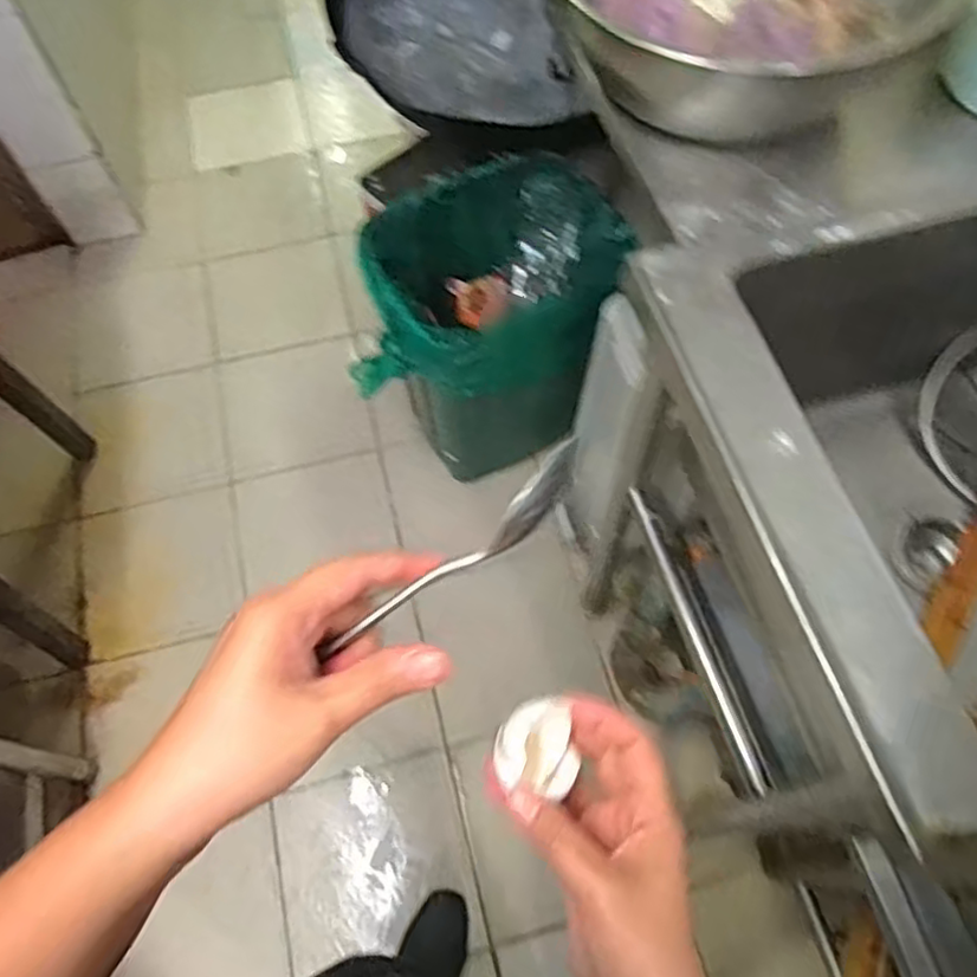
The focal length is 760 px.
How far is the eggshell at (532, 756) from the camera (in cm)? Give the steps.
Edge pixels: (550, 696), (550, 801)
Physical size ~ 5.4 cm
Size in pixels = 801 - 696 = 105 px
Distance from the camera = focal length * physical size / size in pixels = 760 * 5.4 / 105 = 39.1 cm
